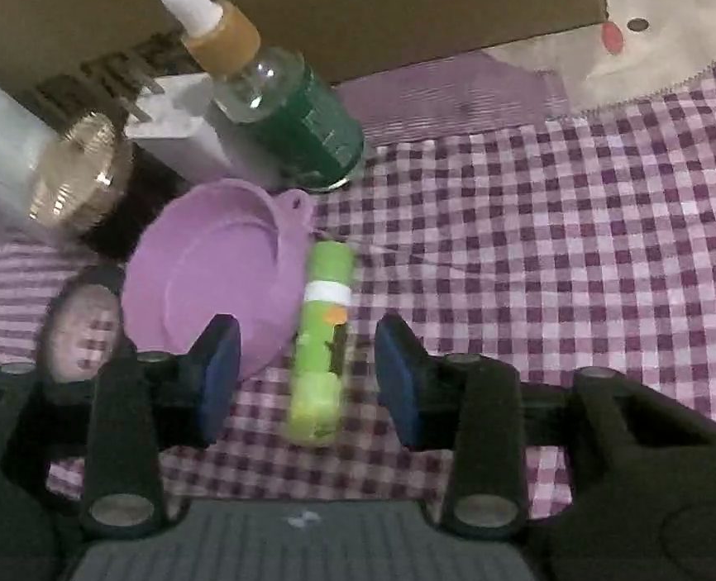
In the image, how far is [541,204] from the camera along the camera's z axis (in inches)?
7.67

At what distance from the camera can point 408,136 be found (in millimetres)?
228

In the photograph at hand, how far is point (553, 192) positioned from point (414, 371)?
11.4 centimetres

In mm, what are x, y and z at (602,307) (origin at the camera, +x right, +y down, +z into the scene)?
(73, 7, 174)

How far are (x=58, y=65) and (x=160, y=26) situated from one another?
66mm

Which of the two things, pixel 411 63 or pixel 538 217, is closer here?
pixel 538 217

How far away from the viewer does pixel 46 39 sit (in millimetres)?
234

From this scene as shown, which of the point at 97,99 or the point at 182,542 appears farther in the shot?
the point at 97,99

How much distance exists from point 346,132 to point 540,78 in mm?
75

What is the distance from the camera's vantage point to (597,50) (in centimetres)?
20.4

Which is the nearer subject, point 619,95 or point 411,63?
point 619,95

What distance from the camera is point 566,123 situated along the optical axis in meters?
0.201

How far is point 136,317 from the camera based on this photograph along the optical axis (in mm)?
230

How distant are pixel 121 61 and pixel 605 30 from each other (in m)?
0.207

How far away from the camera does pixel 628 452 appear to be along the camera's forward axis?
0.228 feet

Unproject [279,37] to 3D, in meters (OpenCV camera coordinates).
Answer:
(-0.031, -0.100, 0.229)

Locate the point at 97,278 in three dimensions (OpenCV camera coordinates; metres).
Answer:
(-0.115, -0.003, 0.257)

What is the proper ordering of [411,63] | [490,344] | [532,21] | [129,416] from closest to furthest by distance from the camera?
[129,416], [490,344], [532,21], [411,63]

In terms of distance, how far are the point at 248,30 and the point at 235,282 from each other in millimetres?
98

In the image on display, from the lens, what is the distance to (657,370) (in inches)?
6.32

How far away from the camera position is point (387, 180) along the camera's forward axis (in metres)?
0.226

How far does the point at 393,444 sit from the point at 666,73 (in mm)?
156

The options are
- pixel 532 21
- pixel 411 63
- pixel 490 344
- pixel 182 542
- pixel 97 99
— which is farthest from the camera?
pixel 97 99
